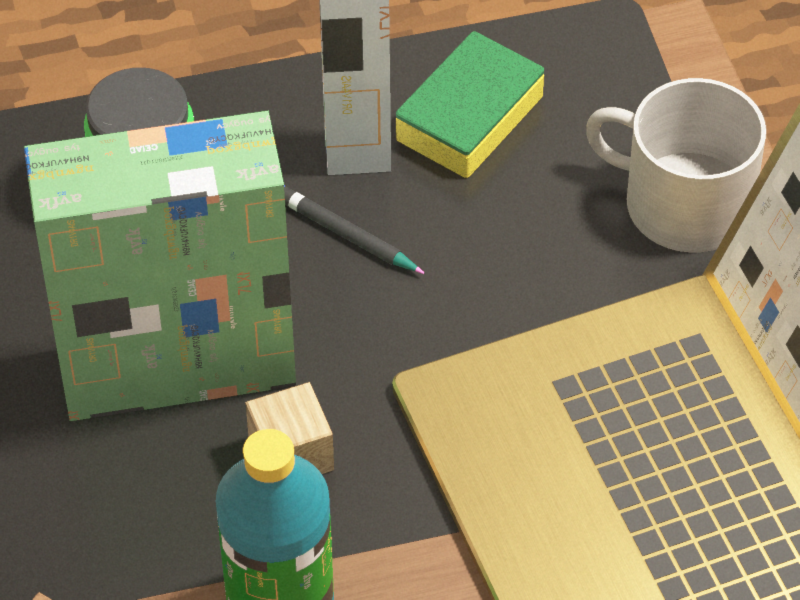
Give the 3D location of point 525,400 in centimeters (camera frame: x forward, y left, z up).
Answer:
(187.4, -8.5, -6.8)

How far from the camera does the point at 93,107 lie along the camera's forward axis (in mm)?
1925

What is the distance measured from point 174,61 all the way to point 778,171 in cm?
138.2

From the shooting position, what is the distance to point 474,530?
1.81 m

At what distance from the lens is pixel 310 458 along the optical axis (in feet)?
6.01

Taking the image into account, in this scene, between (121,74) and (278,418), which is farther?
(121,74)

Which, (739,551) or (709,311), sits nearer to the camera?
(739,551)

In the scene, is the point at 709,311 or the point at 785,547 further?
the point at 709,311

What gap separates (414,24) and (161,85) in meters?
1.24

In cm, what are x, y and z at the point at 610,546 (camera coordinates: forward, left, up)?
(180.4, -13.7, -16.1)

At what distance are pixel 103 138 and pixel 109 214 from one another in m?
0.06

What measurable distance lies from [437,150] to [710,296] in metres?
0.23

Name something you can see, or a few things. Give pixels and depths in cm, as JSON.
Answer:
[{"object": "marker", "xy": [347, 230], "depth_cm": 196.4}, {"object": "bottle", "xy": [274, 524], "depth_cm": 166.9}]

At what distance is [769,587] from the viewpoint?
5.851 ft

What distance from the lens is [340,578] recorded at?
5.921 feet

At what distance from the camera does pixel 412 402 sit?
1873 mm

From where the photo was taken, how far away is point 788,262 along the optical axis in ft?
6.07

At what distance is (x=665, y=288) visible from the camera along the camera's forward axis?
193.0 cm
